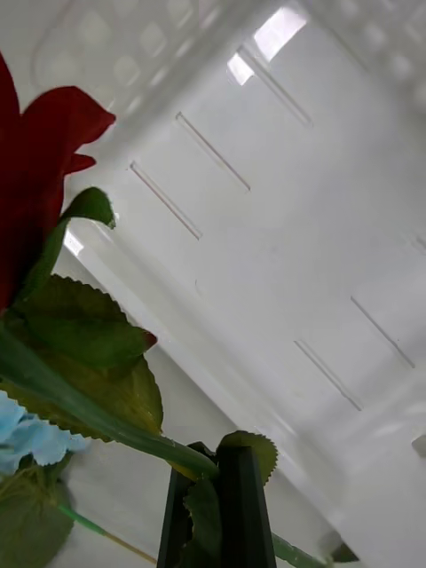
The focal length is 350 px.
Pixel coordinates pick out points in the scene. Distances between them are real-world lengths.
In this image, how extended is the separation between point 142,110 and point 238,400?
8.47 inches

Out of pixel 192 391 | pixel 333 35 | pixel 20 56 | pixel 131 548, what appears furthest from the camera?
pixel 131 548

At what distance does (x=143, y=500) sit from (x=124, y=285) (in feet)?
0.67

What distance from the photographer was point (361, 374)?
10.00 inches

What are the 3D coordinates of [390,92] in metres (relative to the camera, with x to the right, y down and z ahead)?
(0.119, -0.125, 0.224)

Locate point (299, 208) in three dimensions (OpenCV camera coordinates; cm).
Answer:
(6.3, -5.4, 24.3)

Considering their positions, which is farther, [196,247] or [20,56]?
[196,247]

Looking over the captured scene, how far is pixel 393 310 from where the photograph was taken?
0.24m

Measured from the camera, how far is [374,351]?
250 mm

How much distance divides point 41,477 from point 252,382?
0.20 metres

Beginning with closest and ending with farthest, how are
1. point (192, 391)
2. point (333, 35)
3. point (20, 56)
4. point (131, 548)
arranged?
point (20, 56) < point (333, 35) < point (192, 391) < point (131, 548)

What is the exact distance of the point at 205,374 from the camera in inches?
9.42

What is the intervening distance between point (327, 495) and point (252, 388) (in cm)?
8.9

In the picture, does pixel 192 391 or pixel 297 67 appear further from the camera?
pixel 192 391

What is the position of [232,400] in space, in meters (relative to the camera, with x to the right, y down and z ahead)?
(0.017, 0.079, 0.239)

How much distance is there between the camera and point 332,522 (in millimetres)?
240

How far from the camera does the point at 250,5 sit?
0.749 ft

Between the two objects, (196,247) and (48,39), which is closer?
(48,39)

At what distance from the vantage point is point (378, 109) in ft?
0.74

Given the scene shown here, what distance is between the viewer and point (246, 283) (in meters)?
0.26

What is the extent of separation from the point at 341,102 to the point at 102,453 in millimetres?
335

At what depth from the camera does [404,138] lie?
227 mm

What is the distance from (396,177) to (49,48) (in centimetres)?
21.8
